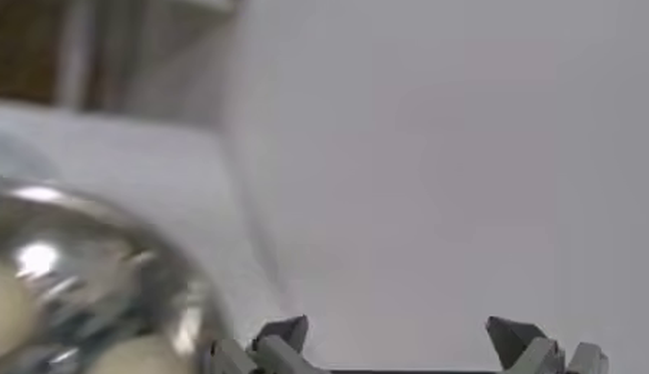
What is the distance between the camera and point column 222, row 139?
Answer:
887 millimeters
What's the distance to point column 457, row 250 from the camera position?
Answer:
413 millimeters
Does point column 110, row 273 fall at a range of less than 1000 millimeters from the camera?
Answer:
yes
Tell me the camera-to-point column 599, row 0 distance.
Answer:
320 millimeters
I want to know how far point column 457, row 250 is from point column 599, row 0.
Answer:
223 millimeters
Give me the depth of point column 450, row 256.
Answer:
419 millimeters
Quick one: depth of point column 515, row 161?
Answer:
369 millimeters
